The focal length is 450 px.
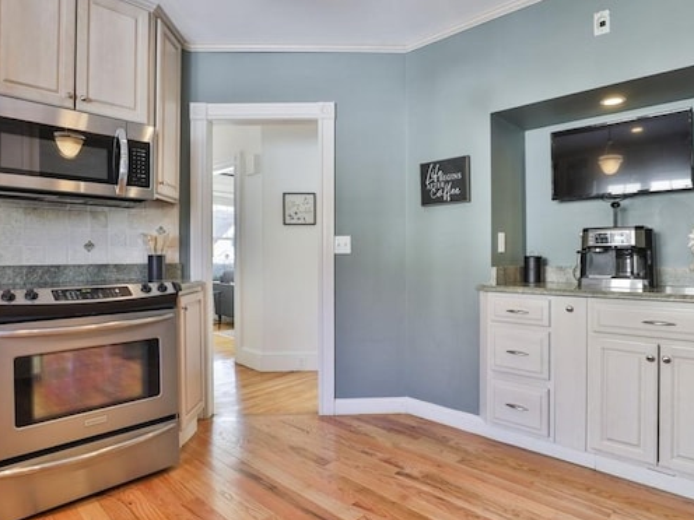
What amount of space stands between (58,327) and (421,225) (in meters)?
2.09

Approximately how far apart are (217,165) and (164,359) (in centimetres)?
320

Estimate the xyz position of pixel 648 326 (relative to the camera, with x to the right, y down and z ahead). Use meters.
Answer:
(1.38, 0.30, 2.03)

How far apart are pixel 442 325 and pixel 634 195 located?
1330 mm

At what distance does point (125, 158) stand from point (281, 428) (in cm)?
181

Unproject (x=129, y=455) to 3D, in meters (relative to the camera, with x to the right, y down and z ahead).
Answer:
(-1.01, 0.91, 2.16)

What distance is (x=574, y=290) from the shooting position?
7.46ft

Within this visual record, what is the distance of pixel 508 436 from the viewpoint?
8.43ft

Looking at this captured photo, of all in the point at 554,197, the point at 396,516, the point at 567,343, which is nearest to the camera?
the point at 396,516

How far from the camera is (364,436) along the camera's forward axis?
2.70 metres

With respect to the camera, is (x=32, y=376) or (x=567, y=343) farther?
(x=567, y=343)

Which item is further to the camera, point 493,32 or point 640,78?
point 493,32

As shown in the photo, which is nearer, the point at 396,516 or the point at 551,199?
the point at 396,516

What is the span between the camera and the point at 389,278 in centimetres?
309

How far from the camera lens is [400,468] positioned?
7.47ft

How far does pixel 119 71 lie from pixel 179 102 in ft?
1.77

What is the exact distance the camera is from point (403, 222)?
309 cm

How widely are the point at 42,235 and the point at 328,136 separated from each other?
1.76 meters

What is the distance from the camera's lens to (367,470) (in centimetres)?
227

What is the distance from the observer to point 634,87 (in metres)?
2.23

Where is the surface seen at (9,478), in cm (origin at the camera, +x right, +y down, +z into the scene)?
(-134, 87, 185)

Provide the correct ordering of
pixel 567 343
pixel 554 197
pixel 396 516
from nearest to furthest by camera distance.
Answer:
pixel 396 516 < pixel 567 343 < pixel 554 197

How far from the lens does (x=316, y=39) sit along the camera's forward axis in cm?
297
